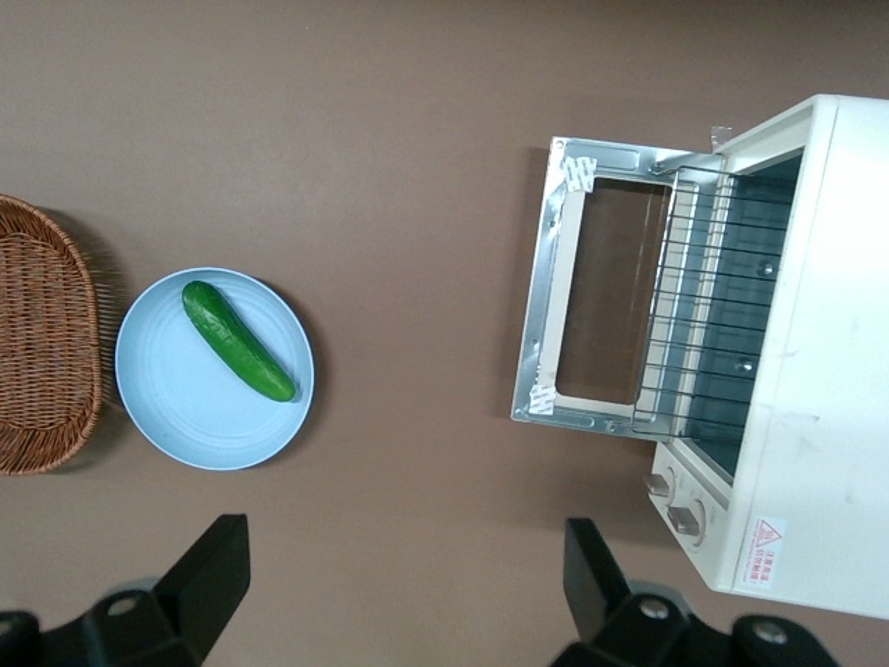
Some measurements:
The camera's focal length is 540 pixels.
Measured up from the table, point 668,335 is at 4.2 cm.
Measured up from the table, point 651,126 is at 0.0 cm.
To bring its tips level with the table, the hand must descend 44.0 cm.
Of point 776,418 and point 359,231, point 359,231 is lower.
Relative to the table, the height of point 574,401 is 2.8 cm.
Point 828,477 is 21.2 cm above the table.
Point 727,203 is 5.8 cm above the table.
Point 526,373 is 3.1 cm above the table.
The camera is 58.6 cm above the table.
